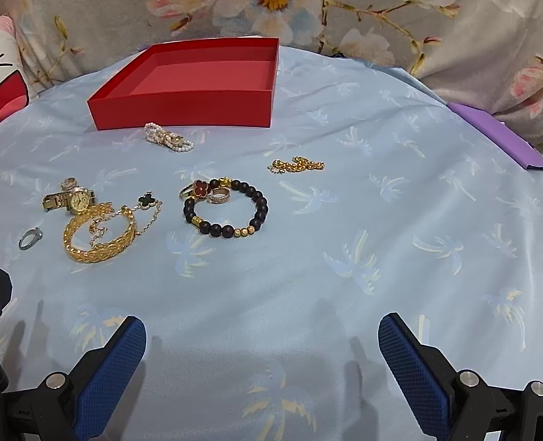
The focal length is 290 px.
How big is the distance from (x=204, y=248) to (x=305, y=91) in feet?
1.101

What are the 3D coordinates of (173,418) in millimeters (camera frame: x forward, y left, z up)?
(102, 44, -89)

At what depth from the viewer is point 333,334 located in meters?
0.141

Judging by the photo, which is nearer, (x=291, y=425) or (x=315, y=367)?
(x=291, y=425)

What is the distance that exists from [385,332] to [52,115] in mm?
561

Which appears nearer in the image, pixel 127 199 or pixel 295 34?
pixel 127 199

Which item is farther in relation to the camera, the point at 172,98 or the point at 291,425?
the point at 172,98

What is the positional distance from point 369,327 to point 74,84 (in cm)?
67.8

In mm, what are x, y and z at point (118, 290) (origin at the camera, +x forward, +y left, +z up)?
(152, 92, -41)

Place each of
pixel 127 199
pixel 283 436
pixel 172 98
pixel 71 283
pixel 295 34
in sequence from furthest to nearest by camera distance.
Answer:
1. pixel 295 34
2. pixel 172 98
3. pixel 127 199
4. pixel 71 283
5. pixel 283 436

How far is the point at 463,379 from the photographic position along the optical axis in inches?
2.40

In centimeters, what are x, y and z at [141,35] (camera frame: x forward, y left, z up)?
(49.1, 27.8, 41.1)

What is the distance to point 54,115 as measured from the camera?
37.7cm

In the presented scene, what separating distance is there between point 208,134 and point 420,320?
27.7 centimetres

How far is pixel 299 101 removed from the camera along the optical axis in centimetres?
39.3

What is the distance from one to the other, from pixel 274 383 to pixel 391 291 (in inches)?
3.56

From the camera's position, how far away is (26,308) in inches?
5.19

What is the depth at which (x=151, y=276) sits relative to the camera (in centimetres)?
16.3

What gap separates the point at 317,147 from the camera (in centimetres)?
29.9

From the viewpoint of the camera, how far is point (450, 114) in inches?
18.98

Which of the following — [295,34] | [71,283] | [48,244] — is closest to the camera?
[71,283]

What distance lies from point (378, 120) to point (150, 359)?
384mm

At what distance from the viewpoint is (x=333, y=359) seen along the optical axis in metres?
0.131
